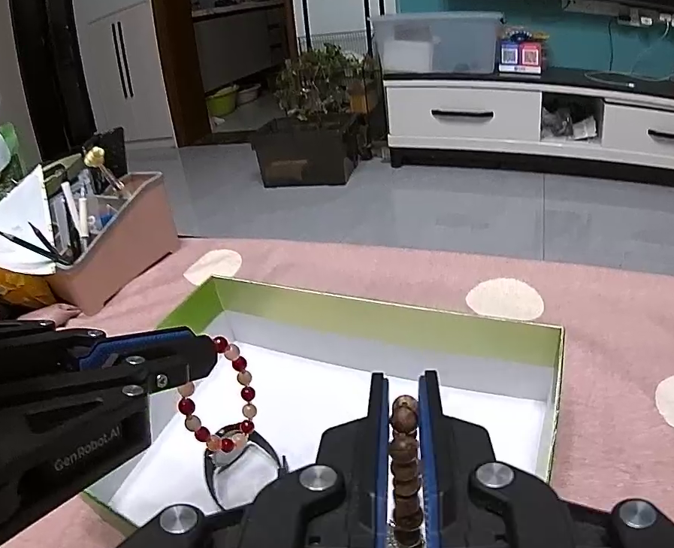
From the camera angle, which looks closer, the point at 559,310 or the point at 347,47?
the point at 559,310

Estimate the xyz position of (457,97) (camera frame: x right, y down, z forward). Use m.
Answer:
(0.434, -0.662, 1.599)

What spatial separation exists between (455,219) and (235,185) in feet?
3.30

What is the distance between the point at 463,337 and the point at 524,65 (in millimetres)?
1601

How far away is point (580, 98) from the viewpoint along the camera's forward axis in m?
1.52

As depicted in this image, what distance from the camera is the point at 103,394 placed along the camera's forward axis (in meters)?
0.12

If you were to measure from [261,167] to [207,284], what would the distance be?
5.123 feet

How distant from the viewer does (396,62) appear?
1.63 meters

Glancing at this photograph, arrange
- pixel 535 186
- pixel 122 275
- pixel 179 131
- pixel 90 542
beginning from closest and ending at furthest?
pixel 90 542 < pixel 122 275 < pixel 535 186 < pixel 179 131

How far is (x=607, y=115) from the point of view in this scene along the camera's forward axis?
1.41 metres

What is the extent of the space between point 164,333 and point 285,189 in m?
1.72

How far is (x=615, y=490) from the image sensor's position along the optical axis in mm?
230

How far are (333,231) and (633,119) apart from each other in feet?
3.84

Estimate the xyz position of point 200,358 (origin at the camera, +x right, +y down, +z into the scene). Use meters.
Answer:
(-0.059, 0.036, 0.192)

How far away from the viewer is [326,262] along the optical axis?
0.51 meters

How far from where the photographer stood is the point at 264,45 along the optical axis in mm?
3449

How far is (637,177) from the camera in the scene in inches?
59.15

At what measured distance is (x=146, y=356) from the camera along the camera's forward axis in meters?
0.17

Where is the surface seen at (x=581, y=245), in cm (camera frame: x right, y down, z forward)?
(73.2, -8.6, 125.3)

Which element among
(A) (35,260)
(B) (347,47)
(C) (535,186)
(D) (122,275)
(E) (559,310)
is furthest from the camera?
(B) (347,47)

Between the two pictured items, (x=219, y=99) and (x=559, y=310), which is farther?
(x=219, y=99)

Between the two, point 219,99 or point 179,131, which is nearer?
point 179,131

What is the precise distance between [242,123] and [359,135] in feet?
4.43
